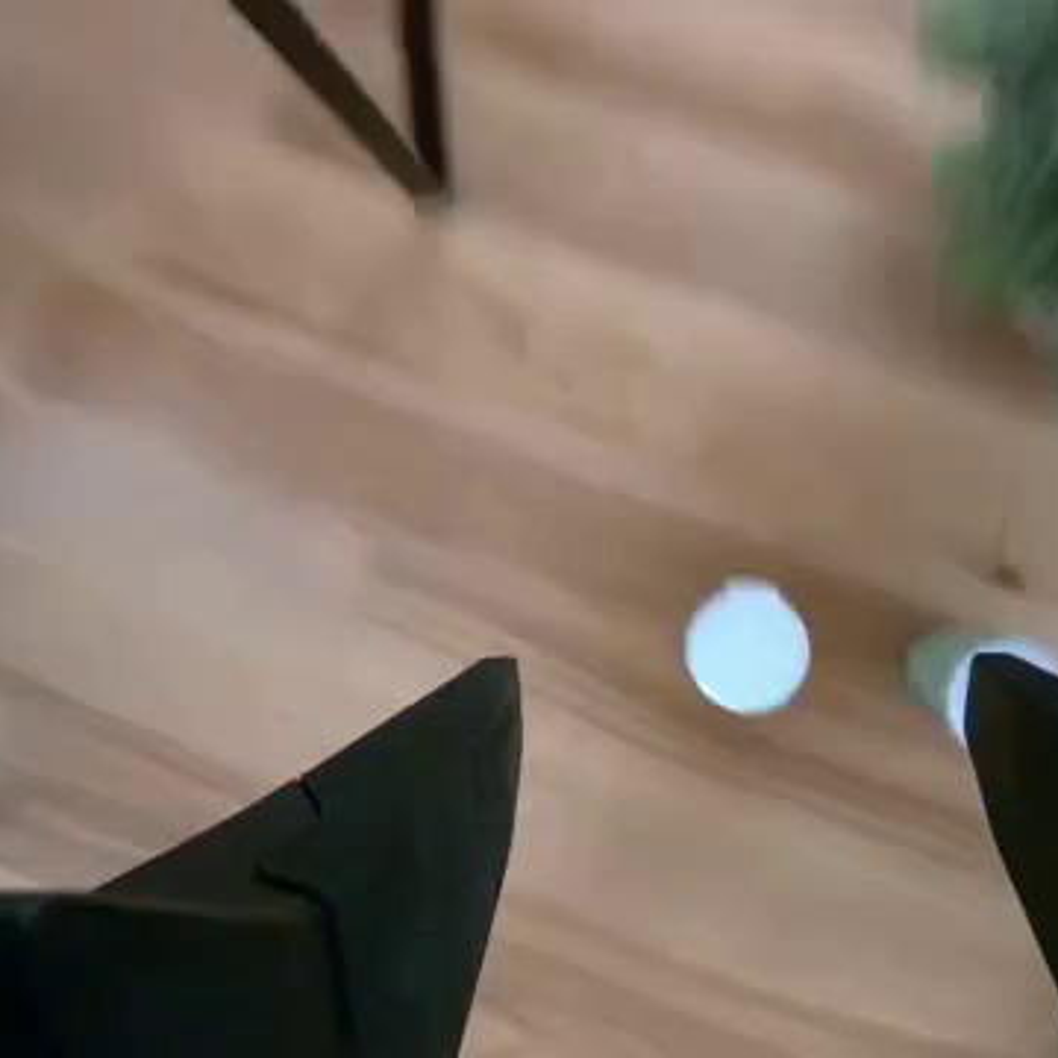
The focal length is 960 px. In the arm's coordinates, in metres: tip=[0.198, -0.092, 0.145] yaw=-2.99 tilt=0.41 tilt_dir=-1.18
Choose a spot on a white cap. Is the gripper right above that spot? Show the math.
White cap: pixel (745, 648)
Going straight down, the gripper lands at: (763, 633)
Error right in the picture ~ -0.003 m
Error up in the picture ~ -0.003 m
Picture right, in the arm's axes = (cos(yaw), sin(yaw)) = (cos(-2.99), sin(-2.99)) = (-0.989, -0.151)
Picture up, in the arm's axes = (-sin(yaw), cos(yaw)) = (0.151, -0.989)
Move = error right * picture right + error up * picture up = -0.003 * (-0.989, -0.151) + (-0.003) * (0.151, -0.989) = (0.003, 0.003) m
Target = tip + move = (0.198, -0.092) + (0.003, 0.003) = (0.201, -0.089) m
Length of the move = sqrt(0.003**2 + 0.003**2) = 0.004 m
Lined up (within 0.02 m)? 0.004 < 0.02, so yes
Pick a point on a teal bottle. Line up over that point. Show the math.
Teal bottle: pixel (936, 671)
Going straight down, the gripper lands at: (763, 633)
Error right in the picture ~ 0.048 m
Error up in the picture ~ -0.014 m
Picture right, in the arm's axes = (cos(yaw), sin(yaw)) = (cos(-2.99), sin(-2.99)) = (-0.989, -0.151)
Picture up, in the arm's axes = (-sin(yaw), cos(yaw)) = (0.151, -0.989)
Move = error right * picture right + error up * picture up = 0.048 * (-0.989, -0.151) + (-0.014) * (0.151, -0.989) = (-0.050, 0.007) m
Target = tip + move = (0.198, -0.092) + (-0.050, 0.007) = (0.148, -0.085) m
Length of the move = sqrt((-0.050)**2 + 0.007**2) = 0.050 m
Lined up already (within 0.02 m)? 0.050 >= 0.02, so no
